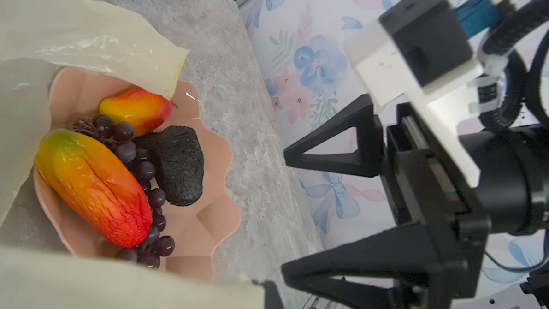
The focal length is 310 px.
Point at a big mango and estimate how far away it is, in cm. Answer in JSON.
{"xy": [74, 162], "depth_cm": 21.8}
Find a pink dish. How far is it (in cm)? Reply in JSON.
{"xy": [203, 223], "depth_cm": 39.0}
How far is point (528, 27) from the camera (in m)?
0.127
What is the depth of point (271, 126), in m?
0.766
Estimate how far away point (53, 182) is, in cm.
21.9
